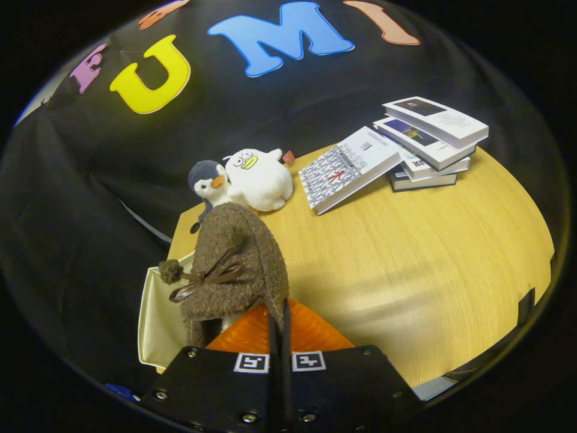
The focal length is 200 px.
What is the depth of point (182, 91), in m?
0.415
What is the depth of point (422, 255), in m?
0.278
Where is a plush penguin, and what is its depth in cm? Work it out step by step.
Pixel: (259, 175)
Edges: (231, 183), (291, 175)
Size in pixels = sqrt((291 - 231)^2 + (183 - 175)^2) = 61 px
Actual size ≈ 15.5 cm
Depth = focal length * actual size / size in pixels = 200 * 15.5 / 61 = 50.8 cm
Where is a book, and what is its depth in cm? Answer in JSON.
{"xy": [363, 157], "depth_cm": 39.3}
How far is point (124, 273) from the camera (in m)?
0.695
